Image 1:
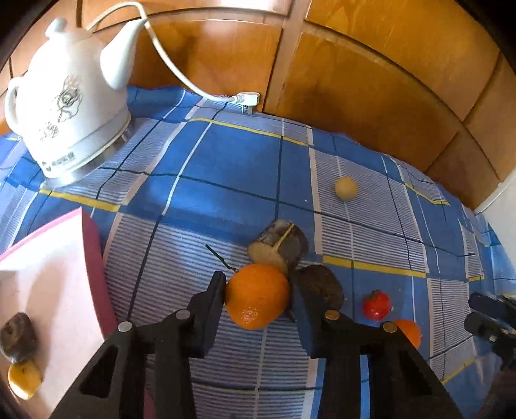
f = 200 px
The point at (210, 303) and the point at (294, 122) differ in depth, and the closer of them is the point at (210, 303).
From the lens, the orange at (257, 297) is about 0.102 meters away.
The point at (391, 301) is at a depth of 0.154 meters.
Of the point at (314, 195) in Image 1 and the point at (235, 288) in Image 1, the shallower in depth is the point at (235, 288) in Image 1.
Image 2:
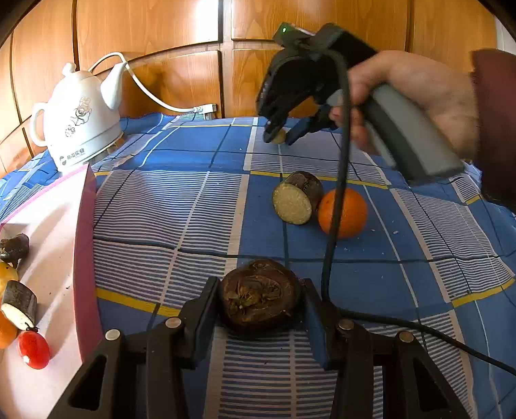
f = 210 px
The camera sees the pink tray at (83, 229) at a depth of 0.121 meters.
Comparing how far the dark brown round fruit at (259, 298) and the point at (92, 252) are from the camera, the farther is the point at (92, 252).
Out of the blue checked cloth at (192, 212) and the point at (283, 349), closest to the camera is the point at (283, 349).
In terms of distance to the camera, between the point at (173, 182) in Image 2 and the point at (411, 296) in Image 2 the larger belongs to the point at (173, 182) in Image 2.
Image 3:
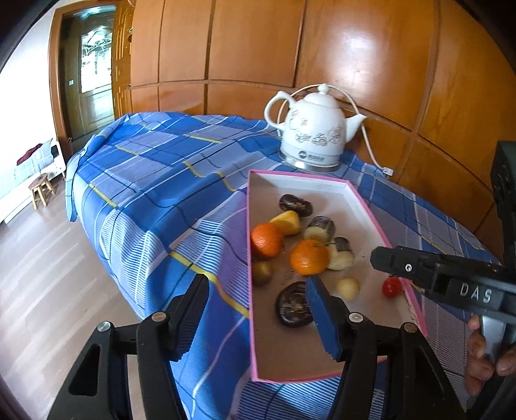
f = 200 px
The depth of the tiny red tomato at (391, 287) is 0.186 meters.
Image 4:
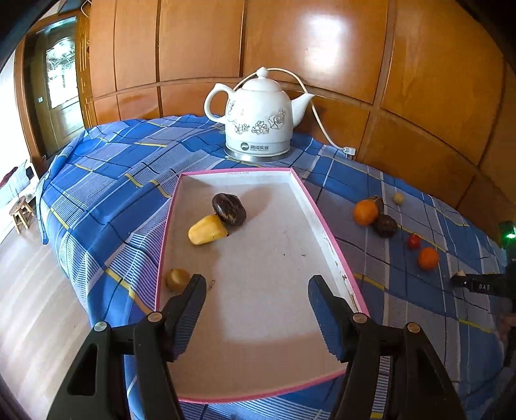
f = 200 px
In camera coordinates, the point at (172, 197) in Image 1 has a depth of 0.158 meters.
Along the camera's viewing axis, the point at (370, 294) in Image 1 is 0.142 meters out.
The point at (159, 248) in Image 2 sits 0.138 meters from the camera.
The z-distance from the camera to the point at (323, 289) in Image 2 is 0.116 meters.
